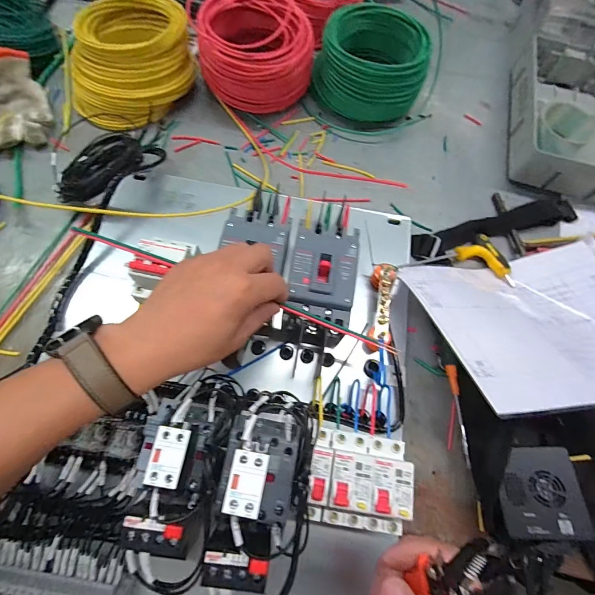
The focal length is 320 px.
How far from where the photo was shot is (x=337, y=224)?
1.308ft

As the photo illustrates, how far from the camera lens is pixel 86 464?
12.05 inches

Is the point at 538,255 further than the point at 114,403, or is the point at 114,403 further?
the point at 538,255

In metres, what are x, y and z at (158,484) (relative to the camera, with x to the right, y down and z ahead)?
(-0.098, 0.132, 0.228)

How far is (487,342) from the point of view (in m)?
0.324

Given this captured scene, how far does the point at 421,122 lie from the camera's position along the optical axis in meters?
0.559

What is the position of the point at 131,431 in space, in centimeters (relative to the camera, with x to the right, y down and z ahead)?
(-14.7, 11.8, 28.3)

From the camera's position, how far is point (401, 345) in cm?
39.9

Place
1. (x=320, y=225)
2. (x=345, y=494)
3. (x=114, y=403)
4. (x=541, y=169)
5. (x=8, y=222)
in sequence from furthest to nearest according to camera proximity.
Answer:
(x=541, y=169) > (x=8, y=222) > (x=320, y=225) > (x=345, y=494) > (x=114, y=403)

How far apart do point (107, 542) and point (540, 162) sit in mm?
700

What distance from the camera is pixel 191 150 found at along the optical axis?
1.674 feet

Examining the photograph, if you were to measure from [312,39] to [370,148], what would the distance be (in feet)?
0.627

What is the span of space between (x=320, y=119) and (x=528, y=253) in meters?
0.398

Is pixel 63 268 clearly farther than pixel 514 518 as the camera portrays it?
Yes

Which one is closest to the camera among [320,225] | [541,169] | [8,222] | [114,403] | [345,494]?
[114,403]

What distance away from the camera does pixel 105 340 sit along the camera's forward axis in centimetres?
22.9

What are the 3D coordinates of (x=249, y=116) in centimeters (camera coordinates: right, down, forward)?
(-8.1, -30.9, 54.7)

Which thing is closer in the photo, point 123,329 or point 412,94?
point 123,329

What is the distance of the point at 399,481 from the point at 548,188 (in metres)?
0.510

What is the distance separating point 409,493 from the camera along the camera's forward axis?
278mm

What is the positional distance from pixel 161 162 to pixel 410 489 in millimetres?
521

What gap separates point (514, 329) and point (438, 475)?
18.3cm

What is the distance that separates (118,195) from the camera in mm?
456
